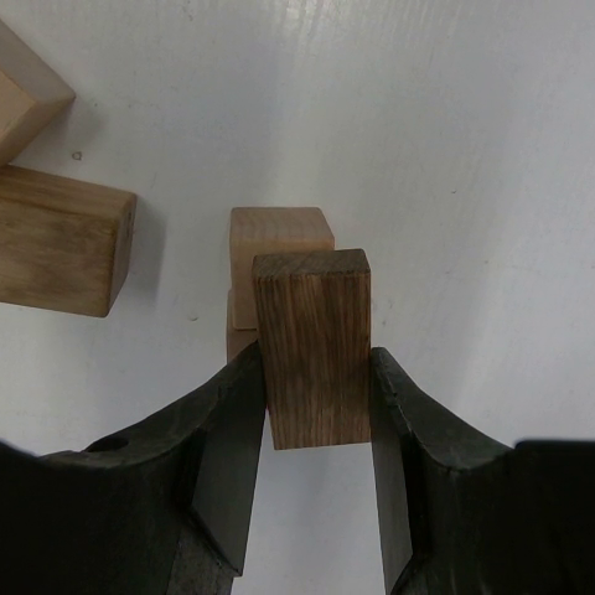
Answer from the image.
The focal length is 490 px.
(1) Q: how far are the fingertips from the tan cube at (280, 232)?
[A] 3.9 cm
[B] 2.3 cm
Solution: [A]
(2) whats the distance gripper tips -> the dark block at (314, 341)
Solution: 1.5 cm
